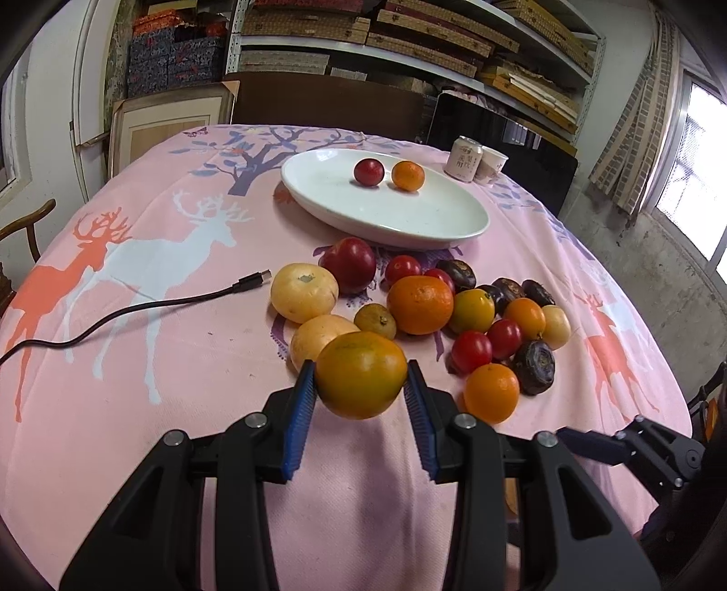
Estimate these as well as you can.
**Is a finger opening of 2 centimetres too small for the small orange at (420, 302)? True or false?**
true

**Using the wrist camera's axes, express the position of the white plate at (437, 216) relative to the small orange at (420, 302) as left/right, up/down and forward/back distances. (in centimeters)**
6.1 centimetres right, 10.8 centimetres up and 16.1 centimetres forward

